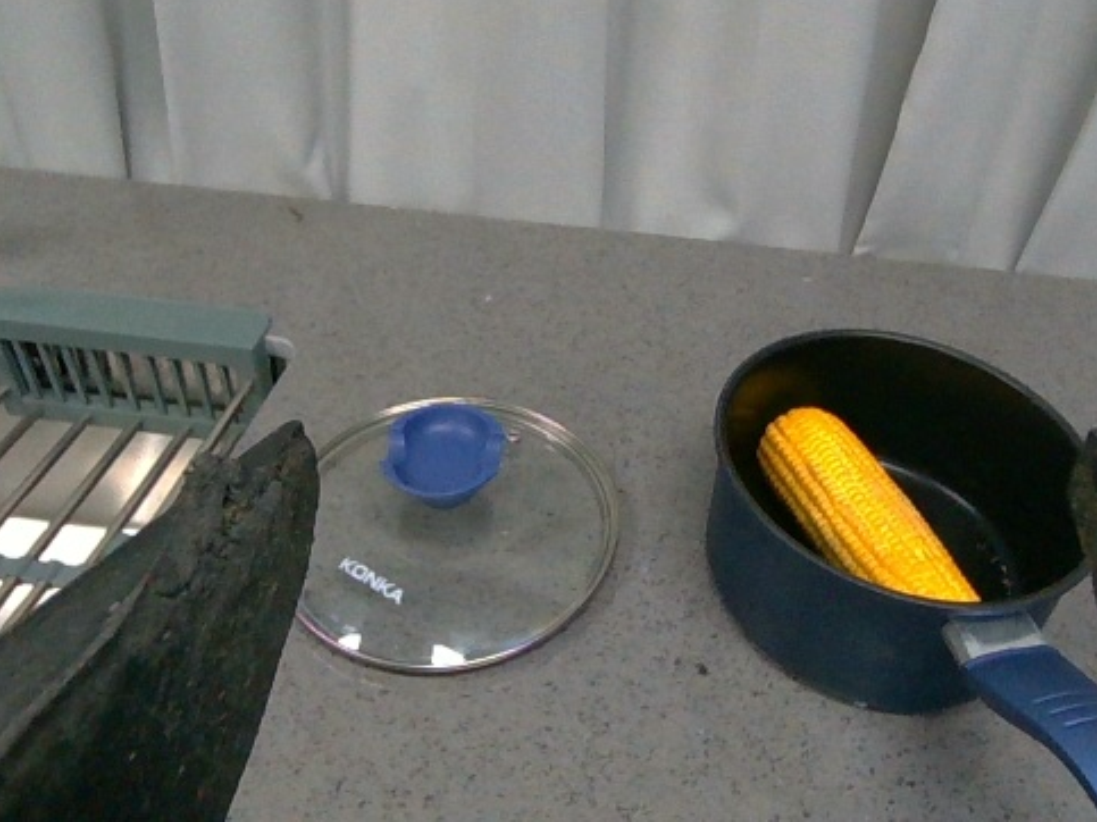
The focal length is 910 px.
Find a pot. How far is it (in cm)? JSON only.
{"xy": [980, 453], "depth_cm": 46.2}
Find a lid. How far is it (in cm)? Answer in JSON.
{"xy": [464, 539], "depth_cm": 45.3}
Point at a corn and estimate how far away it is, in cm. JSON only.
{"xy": [864, 525], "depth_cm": 40.4}
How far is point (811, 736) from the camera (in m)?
0.376
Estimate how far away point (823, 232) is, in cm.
70.0
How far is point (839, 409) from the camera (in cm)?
48.7
